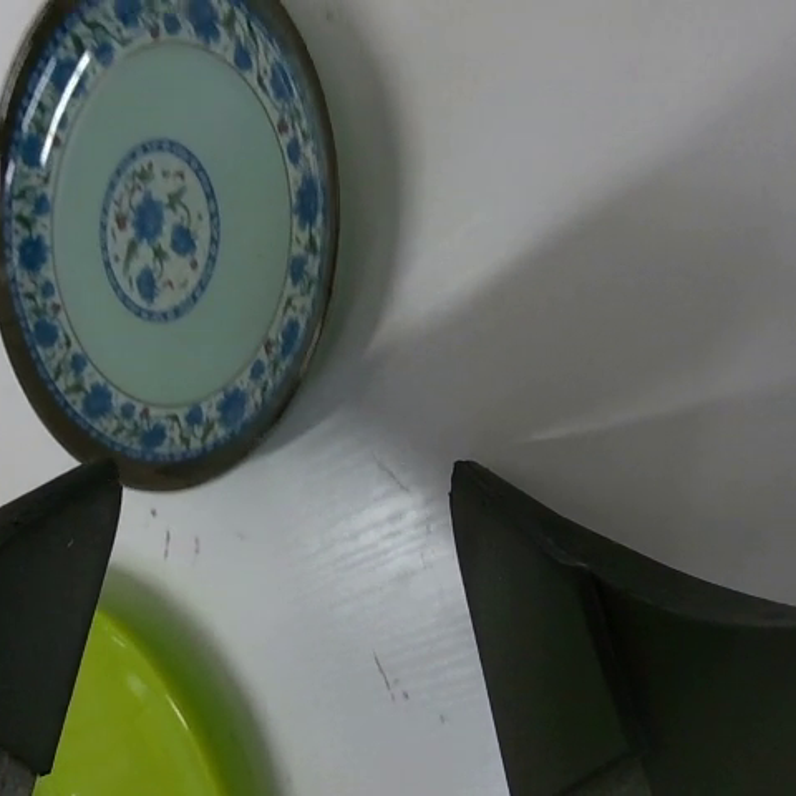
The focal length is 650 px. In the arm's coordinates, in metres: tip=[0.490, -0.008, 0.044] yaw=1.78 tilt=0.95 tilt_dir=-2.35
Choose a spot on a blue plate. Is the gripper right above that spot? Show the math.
Blue plate: at (163, 186)
Spot straight below the gripper: (347, 457)
Offset right in the picture ≈ -0.064 m
Offset up in the picture ≈ 0.075 m
Picture right, in the arm's axes = (cos(yaw), sin(yaw)) = (cos(1.78), sin(1.78)) = (-0.208, 0.978)
Picture up, in the arm's axes = (-sin(yaw), cos(yaw)) = (-0.978, -0.208)
Move = offset right × picture right + offset up × picture up = -0.064 × (-0.208, 0.978) + 0.075 × (-0.978, -0.208) = (-0.060, -0.078) m
New position = tip + move = (0.490, -0.008) + (-0.060, -0.078) = (0.430, -0.086) m
Length of the move = √((-0.060)² + (-0.078)²) = 0.098 m
Lined up (within 0.02 m)? 0.098 ≥ 0.02, so no
